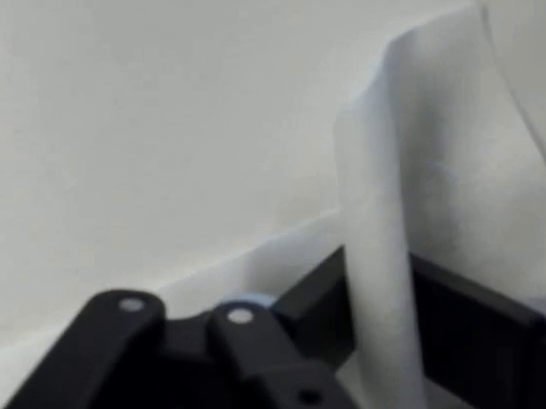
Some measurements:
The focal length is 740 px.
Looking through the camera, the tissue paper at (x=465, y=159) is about seventeen centimetres away.
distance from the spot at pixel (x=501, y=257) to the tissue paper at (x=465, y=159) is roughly two centimetres
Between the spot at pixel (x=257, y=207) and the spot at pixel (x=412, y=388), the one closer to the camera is the spot at pixel (x=412, y=388).
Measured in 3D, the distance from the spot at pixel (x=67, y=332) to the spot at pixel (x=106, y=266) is five centimetres.
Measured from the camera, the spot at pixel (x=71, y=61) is seventeen centimetres away.
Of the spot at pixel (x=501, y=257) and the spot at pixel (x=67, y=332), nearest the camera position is the spot at pixel (x=67, y=332).
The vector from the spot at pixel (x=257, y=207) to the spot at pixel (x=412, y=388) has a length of five centimetres.
